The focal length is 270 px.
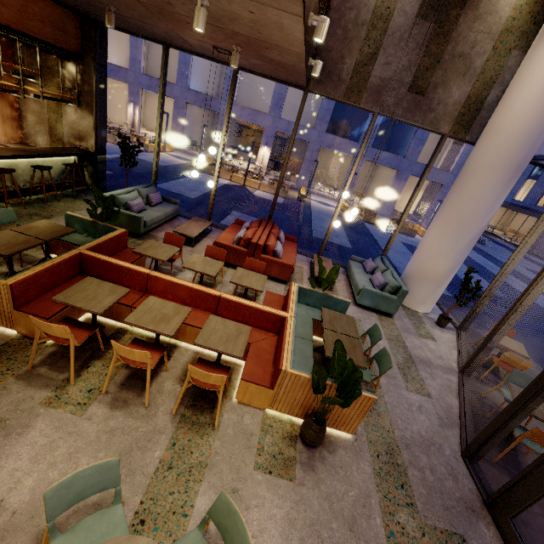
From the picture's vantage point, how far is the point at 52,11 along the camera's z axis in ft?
21.5

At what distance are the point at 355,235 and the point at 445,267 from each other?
28.5 ft

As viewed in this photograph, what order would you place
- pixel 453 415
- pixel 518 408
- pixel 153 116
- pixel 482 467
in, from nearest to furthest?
pixel 518 408 → pixel 482 467 → pixel 453 415 → pixel 153 116

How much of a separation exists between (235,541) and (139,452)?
4.89ft

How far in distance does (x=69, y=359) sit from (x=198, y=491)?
236 cm

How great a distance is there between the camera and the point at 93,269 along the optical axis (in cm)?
447

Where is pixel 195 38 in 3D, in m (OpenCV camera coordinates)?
(-1.65, -5.06, 5.90)

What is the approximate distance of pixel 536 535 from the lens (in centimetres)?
329

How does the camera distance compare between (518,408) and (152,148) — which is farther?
(152,148)

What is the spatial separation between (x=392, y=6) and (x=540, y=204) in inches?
1823

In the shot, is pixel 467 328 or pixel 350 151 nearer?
pixel 467 328

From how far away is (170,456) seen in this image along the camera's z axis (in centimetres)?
294

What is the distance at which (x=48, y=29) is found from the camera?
260 inches

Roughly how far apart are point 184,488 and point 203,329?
66.4 inches

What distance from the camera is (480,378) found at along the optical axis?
5.79m

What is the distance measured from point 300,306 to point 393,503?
10.5 ft

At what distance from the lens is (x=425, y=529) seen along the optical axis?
3010mm

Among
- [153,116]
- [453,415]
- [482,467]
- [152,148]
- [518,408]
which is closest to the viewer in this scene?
[518,408]

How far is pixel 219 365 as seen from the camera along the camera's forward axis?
3623 millimetres

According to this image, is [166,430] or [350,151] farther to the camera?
[350,151]

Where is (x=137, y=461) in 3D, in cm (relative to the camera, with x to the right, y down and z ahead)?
(-139, 196, 281)

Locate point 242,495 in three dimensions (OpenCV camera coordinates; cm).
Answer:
(-30, 231, 281)

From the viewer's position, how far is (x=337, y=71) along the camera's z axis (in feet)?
23.3
